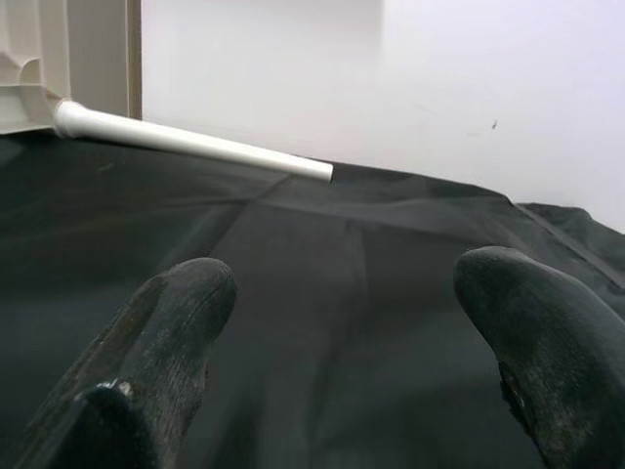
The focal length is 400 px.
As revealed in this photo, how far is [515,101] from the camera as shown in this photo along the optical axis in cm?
56.4

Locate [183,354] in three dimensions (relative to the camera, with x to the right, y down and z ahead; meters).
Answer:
(-0.023, 0.022, 0.070)

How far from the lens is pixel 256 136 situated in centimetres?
59.5

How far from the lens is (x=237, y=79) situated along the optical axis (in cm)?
57.6

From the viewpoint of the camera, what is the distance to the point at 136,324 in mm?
66

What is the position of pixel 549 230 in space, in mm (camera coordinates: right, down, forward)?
(278, 2, 465)

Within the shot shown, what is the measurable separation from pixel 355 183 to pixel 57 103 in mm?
393

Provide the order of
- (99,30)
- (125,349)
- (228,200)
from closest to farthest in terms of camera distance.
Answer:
1. (125,349)
2. (228,200)
3. (99,30)

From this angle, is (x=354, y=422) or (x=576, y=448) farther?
(x=354, y=422)

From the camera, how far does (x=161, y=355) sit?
6.4cm

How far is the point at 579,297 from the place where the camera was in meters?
0.068

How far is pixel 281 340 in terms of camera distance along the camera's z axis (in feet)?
0.600

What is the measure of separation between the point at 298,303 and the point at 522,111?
51.3 centimetres

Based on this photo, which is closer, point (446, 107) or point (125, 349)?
point (125, 349)

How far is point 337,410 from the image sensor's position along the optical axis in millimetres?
151

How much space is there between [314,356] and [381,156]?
0.458 m

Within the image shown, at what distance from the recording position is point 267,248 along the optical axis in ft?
0.903

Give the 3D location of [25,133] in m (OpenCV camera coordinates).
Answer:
(-0.356, -0.118, 0.489)

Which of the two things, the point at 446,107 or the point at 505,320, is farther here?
the point at 446,107

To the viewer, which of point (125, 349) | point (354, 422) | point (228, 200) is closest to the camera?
point (125, 349)

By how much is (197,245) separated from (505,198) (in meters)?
0.421

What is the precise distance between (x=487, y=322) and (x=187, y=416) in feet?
0.211

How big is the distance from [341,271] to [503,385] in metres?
0.178
